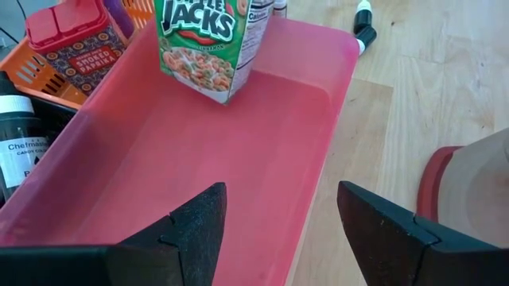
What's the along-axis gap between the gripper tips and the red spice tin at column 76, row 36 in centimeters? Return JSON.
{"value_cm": 13.2}
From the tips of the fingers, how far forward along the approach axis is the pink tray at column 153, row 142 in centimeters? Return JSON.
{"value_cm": 14.2}
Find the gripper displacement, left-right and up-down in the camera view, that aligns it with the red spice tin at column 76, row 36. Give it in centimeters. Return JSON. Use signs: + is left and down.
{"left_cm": 16.0, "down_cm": -6.8}
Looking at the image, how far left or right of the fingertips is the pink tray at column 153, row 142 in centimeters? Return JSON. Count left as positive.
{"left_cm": 11.3}
